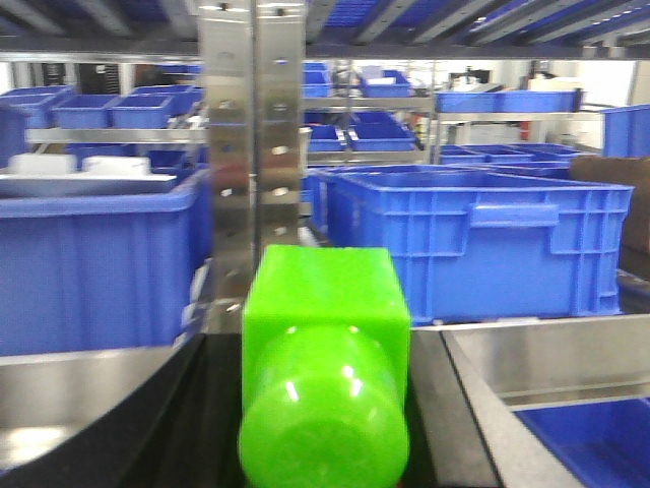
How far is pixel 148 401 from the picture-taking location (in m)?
0.084

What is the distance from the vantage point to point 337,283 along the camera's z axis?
0.098 meters

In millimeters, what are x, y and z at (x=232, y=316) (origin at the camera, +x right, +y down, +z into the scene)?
(-99, 111, 603)

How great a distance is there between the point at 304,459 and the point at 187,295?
1.679 ft

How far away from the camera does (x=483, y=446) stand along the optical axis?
0.075 meters

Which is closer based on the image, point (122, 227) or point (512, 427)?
point (512, 427)

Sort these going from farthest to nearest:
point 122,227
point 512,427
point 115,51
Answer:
point 115,51 → point 122,227 → point 512,427

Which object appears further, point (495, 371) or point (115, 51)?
point (115, 51)

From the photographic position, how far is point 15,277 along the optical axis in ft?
1.542

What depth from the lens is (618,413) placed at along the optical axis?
1.216 metres

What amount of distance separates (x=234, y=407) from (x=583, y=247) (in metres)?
0.595

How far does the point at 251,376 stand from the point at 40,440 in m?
0.501

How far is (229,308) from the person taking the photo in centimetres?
60.5

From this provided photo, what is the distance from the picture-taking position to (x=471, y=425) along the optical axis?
0.265 ft

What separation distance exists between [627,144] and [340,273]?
1.199 m

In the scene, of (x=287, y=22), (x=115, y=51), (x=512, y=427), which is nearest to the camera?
(x=512, y=427)

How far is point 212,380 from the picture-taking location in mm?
99

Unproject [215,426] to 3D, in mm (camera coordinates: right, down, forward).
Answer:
(-17, 36, 89)

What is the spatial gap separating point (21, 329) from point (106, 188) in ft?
0.521

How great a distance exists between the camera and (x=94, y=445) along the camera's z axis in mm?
70

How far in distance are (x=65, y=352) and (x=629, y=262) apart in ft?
2.767

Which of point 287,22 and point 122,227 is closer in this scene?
point 122,227

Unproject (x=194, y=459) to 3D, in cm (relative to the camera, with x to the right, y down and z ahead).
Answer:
(-1.9, 3.8, 8.1)
